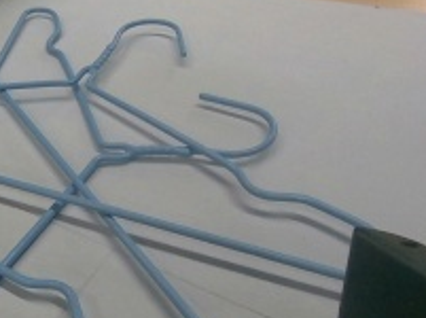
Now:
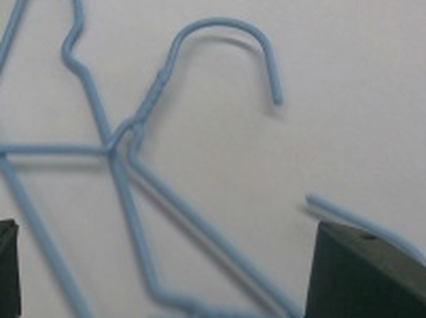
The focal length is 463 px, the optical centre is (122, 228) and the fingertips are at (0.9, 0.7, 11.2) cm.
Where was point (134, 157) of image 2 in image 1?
[91, 88]
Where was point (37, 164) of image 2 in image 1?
[27, 99]
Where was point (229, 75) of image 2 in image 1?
[155, 50]
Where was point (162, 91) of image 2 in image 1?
[110, 54]
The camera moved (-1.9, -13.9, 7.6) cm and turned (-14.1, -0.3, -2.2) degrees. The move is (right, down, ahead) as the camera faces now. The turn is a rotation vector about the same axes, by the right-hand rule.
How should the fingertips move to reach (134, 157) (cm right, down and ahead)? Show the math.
Match in image 1: (91, 88)
Lens distortion: small
With the camera's turn undone = (91, 88) rotated by (14.1, 0.3, 2.2) degrees = (98, -50)
Shift in y = -50 - 157 = -207 px
Pixels from centre = -50 - 228 = -278 px
Depth = (focal length * move down - pixels from centre * move ahead) / shift = (463 * (-13.9) - (-278) * 7.6) / (-207) = (-6435.7 - (-2112.8)) / (-207) = -4322.9 / (-207) = 20.9 cm
Right of the camera = (x - centre x) * depth / focal length = (134 - 122) * 20.9 / 463 = 0.5 cm
Down from the camera = (y - centre y) * depth / focal length = (157 - 228) * 20.9 / 463 = -3.2 cm
Offset = (right, down, depth) - fingertips = (0.5, -3.2, 20.9) - (0.9, 0.7, 11.2) = (-0.4, -3.9, 9.7) cm
Between the fingers? no
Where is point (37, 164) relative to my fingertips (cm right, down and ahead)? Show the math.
Match in image 1: (27, 99)
Lens distortion: small
With the camera's turn undone = (27, 99) rotated by (14.1, 0.3, 2.2) degrees = (27, -40)
Shift in y = -40 - 164 = -204 px
Pixels from centre = -40 - 228 = -268 px
Depth = (focal length * move down - pixels from centre * move ahead) / shift = (463 * (-13.9) - (-268) * 7.6) / (-204) = (-6435.7 - (-2036.8)) / (-204) = -4398.9 / (-204) = 21.6 cm
Right of the camera = (x - centre x) * depth / focal length = (37 - 122) * 21.6 / 463 = -4.0 cm
Down from the camera = (y - centre y) * depth / focal length = (164 - 228) * 21.6 / 463 = -3.0 cm
Offset = (right, down, depth) - fingertips = (-4.0, -3.0, 21.6) - (0.9, 0.7, 11.2) = (-4.9, -3.7, 10.4) cm
Between the fingers? no
